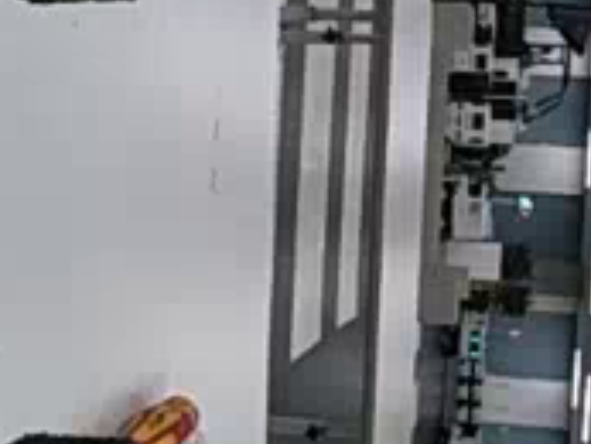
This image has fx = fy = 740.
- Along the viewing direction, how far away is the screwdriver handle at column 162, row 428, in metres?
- Its depth is about 0.448 m.
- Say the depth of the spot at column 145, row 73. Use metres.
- I'd say 0.460 m.
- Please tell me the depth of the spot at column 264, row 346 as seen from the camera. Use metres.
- I'd estimate 0.701 m.
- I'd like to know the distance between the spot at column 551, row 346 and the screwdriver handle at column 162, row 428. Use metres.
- Around 12.360 m, point to point.
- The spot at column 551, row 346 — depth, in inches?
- It's about 466.7 in away.
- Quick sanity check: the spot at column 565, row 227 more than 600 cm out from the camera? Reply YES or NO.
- YES
